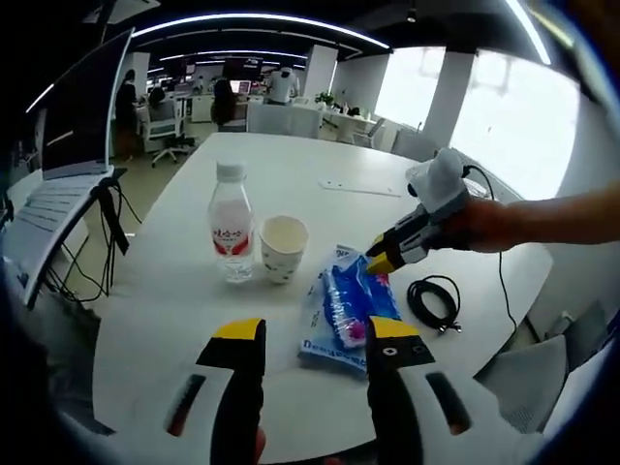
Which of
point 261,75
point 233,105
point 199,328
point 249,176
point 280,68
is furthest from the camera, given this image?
point 261,75

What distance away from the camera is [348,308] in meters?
0.258

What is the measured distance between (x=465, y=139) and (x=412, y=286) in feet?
9.666

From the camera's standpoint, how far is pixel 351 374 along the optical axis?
0.666ft

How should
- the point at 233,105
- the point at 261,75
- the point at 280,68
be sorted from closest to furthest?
the point at 233,105, the point at 280,68, the point at 261,75

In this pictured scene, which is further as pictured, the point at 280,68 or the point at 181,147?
the point at 181,147

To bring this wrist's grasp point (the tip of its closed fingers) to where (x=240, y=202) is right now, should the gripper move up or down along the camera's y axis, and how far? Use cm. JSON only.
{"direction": "up", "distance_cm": 8.1}

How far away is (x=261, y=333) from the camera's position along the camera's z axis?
92 millimetres

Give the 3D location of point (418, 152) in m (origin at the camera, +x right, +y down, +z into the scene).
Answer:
(1.209, -0.930, 2.071)

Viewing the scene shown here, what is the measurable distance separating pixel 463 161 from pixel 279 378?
3.106m

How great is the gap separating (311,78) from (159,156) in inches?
182.51

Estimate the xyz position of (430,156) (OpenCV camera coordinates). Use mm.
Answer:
(1293, -849, 1948)

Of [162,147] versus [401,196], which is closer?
[401,196]

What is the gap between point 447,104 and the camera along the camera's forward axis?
2.142 m

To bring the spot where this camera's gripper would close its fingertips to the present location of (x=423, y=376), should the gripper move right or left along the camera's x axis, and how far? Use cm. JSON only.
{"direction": "right", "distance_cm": 4.2}

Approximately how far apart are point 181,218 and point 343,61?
23.454 feet

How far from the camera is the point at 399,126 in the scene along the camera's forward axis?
129.22 inches

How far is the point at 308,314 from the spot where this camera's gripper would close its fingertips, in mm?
140

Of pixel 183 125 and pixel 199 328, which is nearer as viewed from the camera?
pixel 199 328

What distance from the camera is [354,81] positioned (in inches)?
179.80

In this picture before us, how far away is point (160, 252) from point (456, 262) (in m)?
0.650

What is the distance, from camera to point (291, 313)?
0.852 feet

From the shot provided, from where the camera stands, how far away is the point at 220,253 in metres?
0.235

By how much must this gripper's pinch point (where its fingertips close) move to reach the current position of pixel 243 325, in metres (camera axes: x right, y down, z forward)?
(-0.036, -0.001, -0.030)

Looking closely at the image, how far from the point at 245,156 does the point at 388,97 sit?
4260 mm

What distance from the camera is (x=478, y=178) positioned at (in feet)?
6.426

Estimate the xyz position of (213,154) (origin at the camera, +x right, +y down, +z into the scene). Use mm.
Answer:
(-381, -284, 650)
